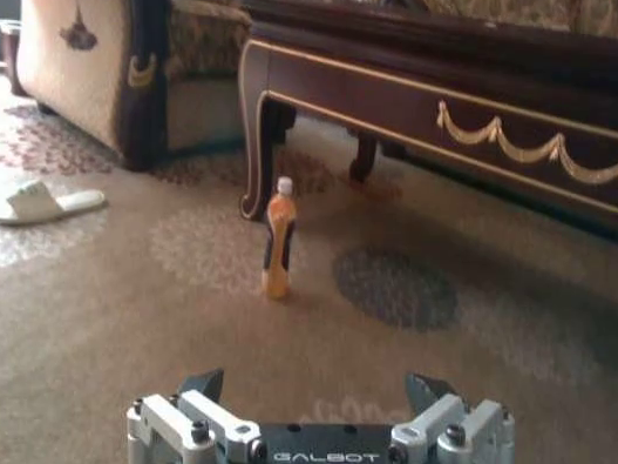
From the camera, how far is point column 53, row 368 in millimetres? ~637 mm.
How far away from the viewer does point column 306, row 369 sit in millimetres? ~741 mm.
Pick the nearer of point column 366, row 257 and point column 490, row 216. Point column 366, row 257.
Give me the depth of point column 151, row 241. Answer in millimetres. ~1026 mm.
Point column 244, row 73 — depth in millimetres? ~1147 mm.
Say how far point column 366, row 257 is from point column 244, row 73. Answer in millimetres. ~550 mm.
